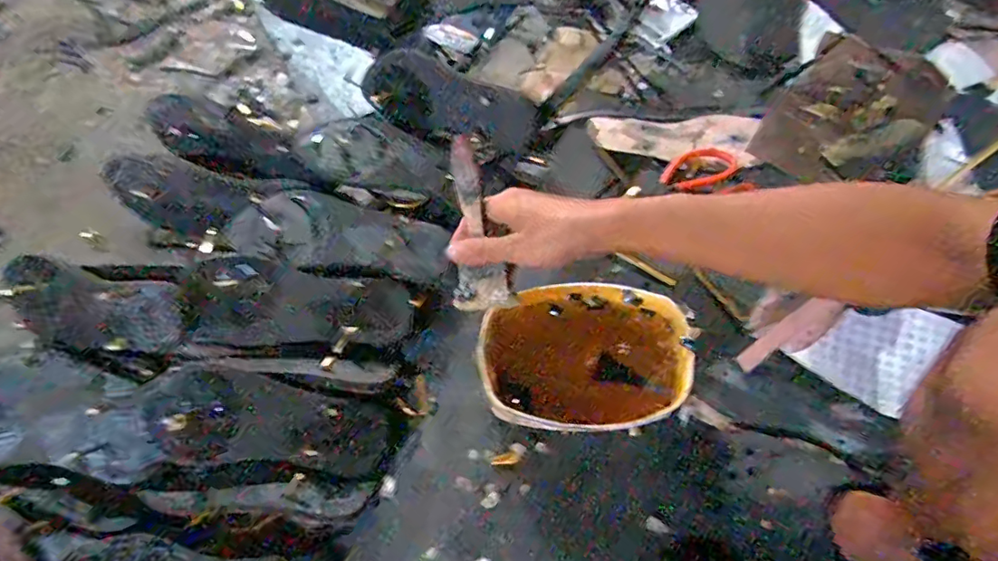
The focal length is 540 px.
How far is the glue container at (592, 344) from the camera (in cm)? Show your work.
Edge pixels: (475, 356), (695, 356)
Real size parallel to the image plane ~ 22.0 cm
Apparent size = 695 - 475 = 220 px
Distance = focal length * real size / apparent size = 540 * 22.0 / 220 = 54.0 cm
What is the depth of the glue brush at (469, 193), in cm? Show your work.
Edge pixels: (464, 134), (468, 311)
Real size parallel to the image plane ~ 15.2 cm
Apparent size = sqrt((468 - 464)**2 + (311 - 134)**2) = 177 px
Distance = focal length * real size / apparent size = 540 * 15.2 / 177 = 46.4 cm
